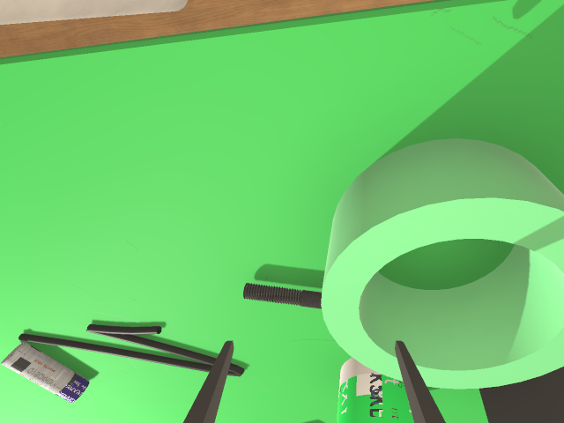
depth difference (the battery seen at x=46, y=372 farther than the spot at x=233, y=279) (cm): 10.3
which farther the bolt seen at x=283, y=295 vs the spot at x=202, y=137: bolt seen at x=283, y=295
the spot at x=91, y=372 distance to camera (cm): 32.6
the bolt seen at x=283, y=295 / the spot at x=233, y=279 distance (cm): 3.6
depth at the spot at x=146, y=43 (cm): 13.7
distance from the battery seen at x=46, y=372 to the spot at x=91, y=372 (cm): 3.5
